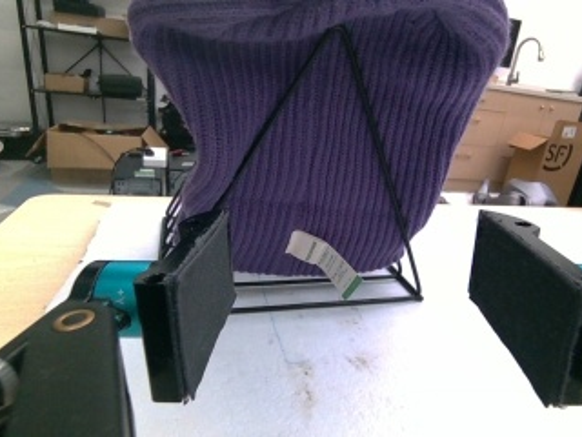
1. camera to point x=77, y=88 distance pls
No need to be exact. Spell it out.
Two hundred sixty-four centimetres.
2. Please report how much more distance separates the camera from the beanie located at x=321, y=128 than from point x=562, y=343. No need to be exact. Spell it out. (Use "None" if it's out of view.)
Seventeen centimetres.
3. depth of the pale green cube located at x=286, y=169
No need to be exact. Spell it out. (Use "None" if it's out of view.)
None
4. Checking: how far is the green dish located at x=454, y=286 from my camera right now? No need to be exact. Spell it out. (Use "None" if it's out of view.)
None
